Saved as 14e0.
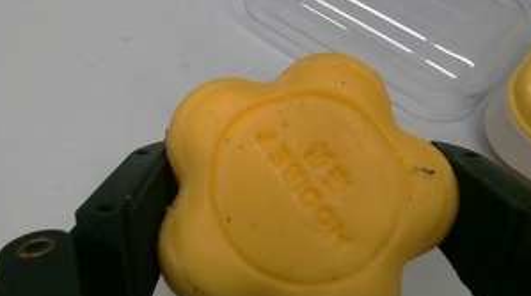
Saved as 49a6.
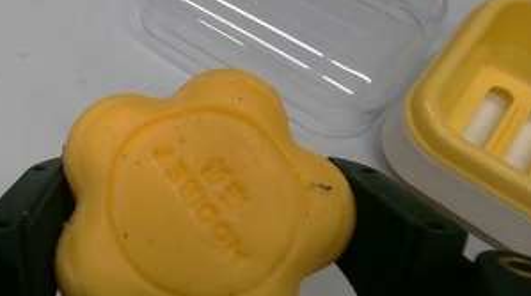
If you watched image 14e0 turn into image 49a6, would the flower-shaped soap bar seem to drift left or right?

left

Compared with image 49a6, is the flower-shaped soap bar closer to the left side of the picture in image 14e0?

no

